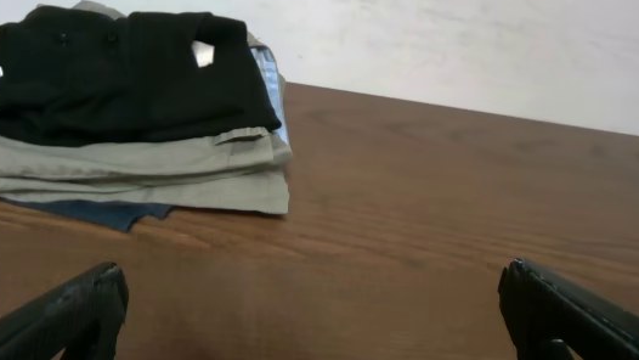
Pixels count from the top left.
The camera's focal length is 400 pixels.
### Looking at this frame, should the TCP go left to align with the black garment at (95, 79)? Reply YES or NO.
YES

### How far off is the black garment at (95, 79) from whoever took this picture? Report lengths in cm. Round it. Write numbers in words.
thirty-two centimetres

### How far is it from the fingertips to the dark fabric at (116, 214)? Report lengths in cm. Round it. Write numbers in words.
twenty-seven centimetres

